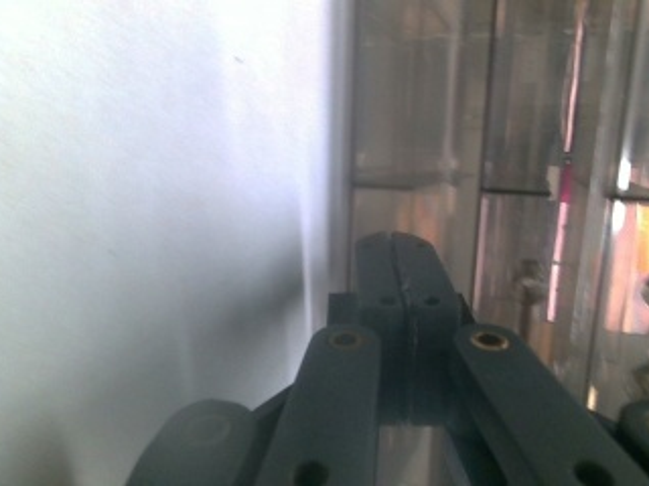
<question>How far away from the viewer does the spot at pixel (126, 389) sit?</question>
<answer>0.067m</answer>
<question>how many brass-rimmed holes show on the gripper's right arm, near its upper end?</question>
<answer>There is one brass-rimmed hole there.</answer>
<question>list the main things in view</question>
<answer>dark gripper, pale flat surface, clear plastic dividers</answer>
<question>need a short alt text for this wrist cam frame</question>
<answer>Dark gripper over clear plastic compartments</answer>
